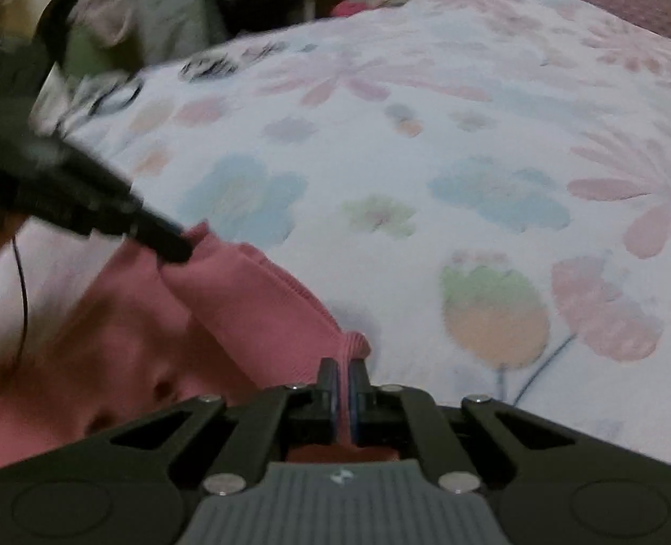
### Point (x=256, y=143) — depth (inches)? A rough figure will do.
The distance from the camera to point (x=256, y=143) is 19in.

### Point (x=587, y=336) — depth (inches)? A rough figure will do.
The distance from the camera to point (x=587, y=336) is 10in.

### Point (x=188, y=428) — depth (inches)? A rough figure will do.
The distance from the camera to point (x=188, y=428) is 3in.

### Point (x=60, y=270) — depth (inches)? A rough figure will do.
The distance from the camera to point (x=60, y=270) is 13in.

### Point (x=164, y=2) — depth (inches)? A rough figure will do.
The distance from the camera to point (x=164, y=2) is 59in.

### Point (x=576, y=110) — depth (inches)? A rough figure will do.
The distance from the camera to point (x=576, y=110) is 22in.

